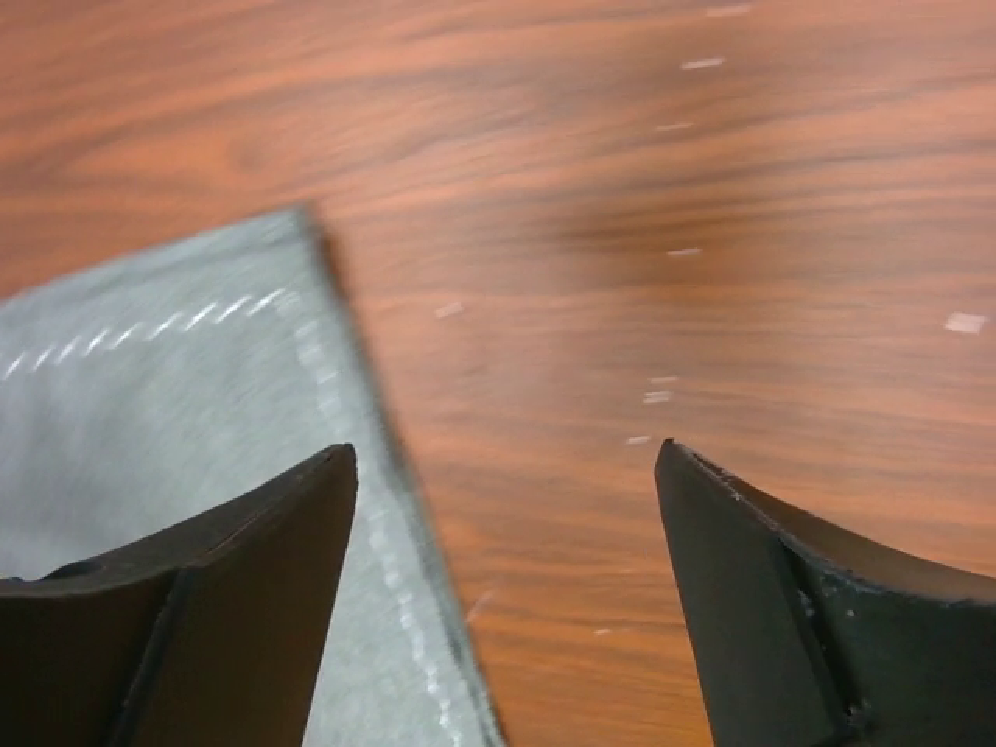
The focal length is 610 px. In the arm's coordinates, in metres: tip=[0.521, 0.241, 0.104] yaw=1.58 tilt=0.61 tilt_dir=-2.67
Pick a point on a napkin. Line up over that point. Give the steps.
Napkin: at (171, 405)
Where the gripper would land: (574, 361)
Error right in the image ≈ -0.193 m
Error up in the image ≈ -0.039 m
Image right, in the arm's axes = (cos(yaw), sin(yaw)) = (cos(1.58), sin(1.58)) = (-0.009, 1.000)
Image up, in the arm's axes = (-sin(yaw), cos(yaw)) = (-1.000, -0.009)
Move = error right × image right + error up × image up = -0.193 × (-0.009, 1.000) + (-0.039) × (-1.000, -0.009) = (0.041, -0.193) m
Goal = tip + move = (0.521, 0.241) + (0.041, -0.193) = (0.562, 0.048) m
Distance to move = √(0.041² + (-0.193)²) = 0.197 m
Lined up already (within 0.02 m)? 0.197 ≥ 0.02, so no
